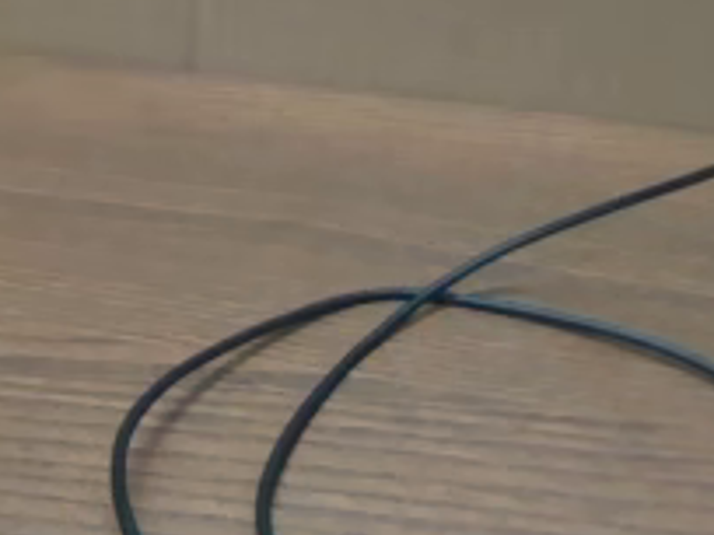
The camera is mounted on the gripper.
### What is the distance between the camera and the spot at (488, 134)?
59.9cm.

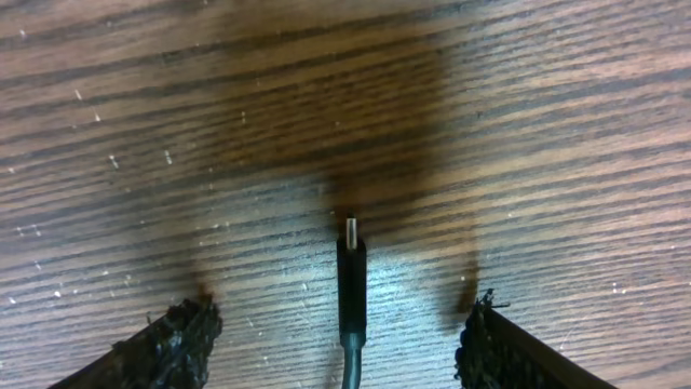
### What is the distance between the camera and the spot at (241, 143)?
7.8cm.

